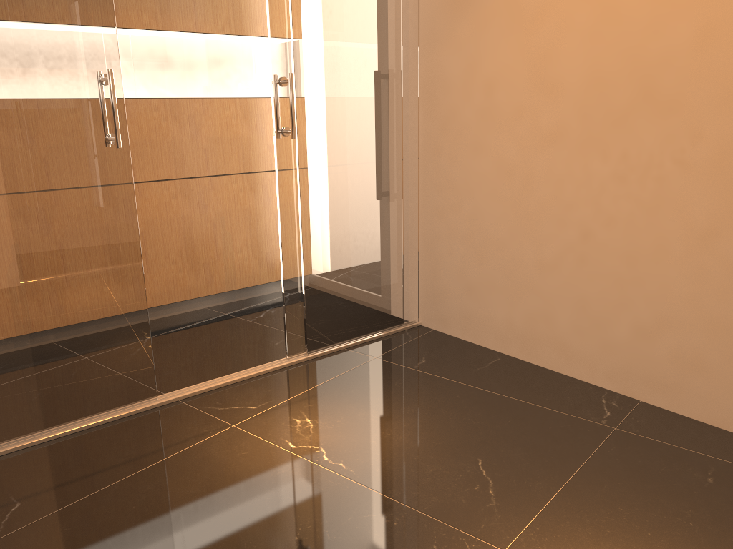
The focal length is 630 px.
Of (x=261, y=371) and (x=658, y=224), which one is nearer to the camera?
(x=658, y=224)

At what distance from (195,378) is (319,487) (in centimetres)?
125

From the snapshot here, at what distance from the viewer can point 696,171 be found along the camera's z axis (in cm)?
261

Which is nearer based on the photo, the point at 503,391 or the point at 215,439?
the point at 215,439

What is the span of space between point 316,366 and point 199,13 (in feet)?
7.86

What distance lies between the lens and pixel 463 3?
3.38 m

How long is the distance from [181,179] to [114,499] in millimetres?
2400

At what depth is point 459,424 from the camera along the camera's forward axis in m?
2.79

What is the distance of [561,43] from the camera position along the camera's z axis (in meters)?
2.98

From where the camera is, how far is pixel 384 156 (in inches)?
144

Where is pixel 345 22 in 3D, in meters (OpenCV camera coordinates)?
(-0.11, -1.32, 3.31)

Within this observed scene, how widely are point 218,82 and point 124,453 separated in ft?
8.51

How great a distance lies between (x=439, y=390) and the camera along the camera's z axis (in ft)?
10.3

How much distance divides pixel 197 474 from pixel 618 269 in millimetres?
2054

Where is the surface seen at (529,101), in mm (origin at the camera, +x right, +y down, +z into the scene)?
(813, -866, 3168)

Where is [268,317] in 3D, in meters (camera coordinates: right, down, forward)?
(-0.67, 0.29, 4.31)

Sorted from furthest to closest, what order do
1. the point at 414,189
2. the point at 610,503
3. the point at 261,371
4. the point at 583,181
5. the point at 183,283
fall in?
the point at 183,283 → the point at 414,189 → the point at 261,371 → the point at 583,181 → the point at 610,503

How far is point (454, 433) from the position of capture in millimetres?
2720

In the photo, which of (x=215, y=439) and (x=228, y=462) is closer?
(x=228, y=462)

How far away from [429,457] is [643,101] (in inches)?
69.2

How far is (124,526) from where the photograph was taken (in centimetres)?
215

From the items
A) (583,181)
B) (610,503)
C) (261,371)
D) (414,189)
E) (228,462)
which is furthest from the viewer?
(414,189)

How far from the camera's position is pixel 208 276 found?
4447 mm
